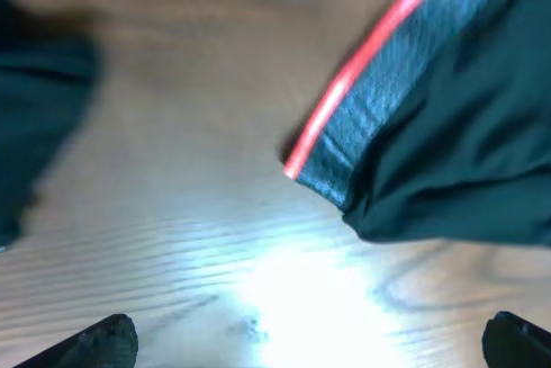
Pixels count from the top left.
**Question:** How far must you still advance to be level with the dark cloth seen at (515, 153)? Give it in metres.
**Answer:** Estimated 0.206 m.

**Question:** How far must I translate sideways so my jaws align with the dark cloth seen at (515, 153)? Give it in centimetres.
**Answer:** Around 16.2 cm to the right.

